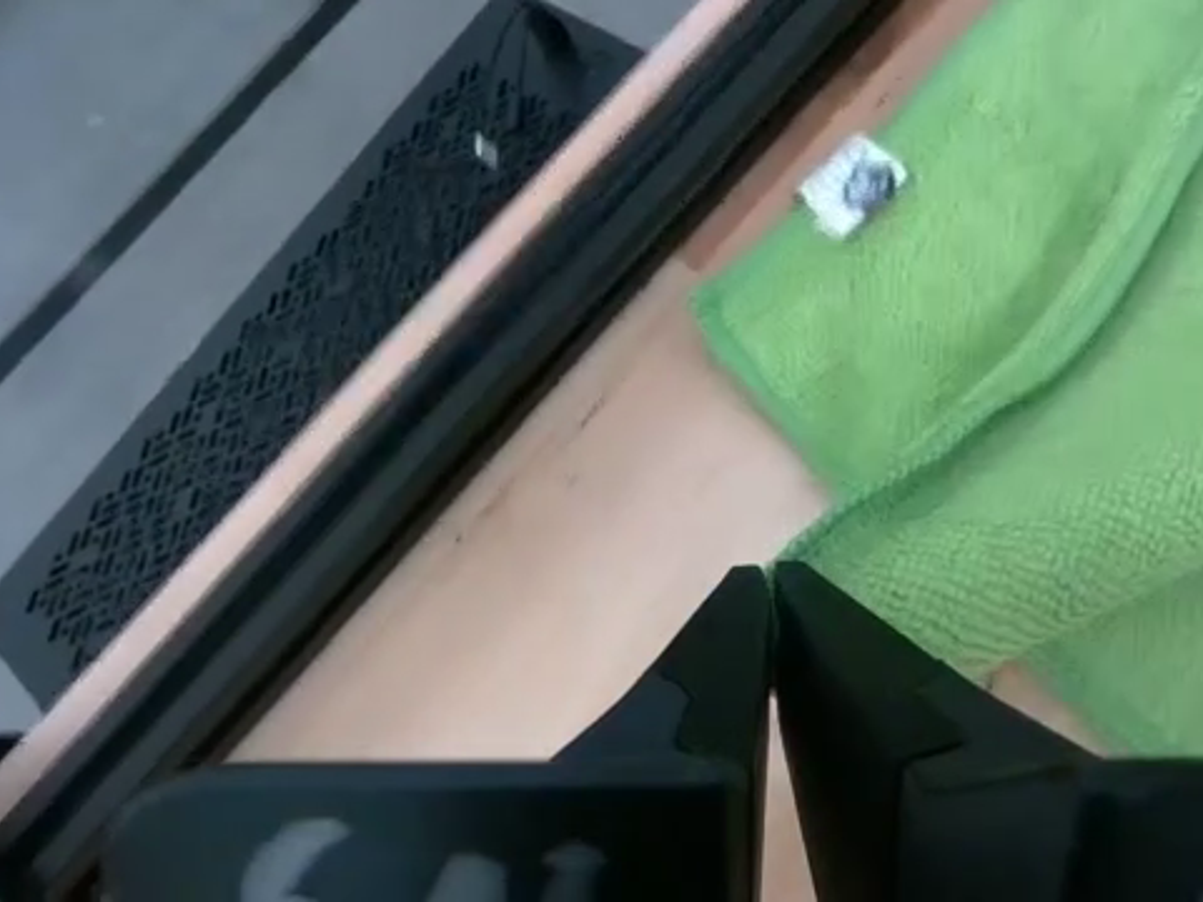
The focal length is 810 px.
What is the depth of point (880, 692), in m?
0.07
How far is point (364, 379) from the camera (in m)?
0.19
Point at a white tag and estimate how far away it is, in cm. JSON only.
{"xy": [845, 191], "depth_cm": 18.0}
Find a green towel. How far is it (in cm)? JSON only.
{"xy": [1119, 374], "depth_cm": 16.0}
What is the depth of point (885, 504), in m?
0.16
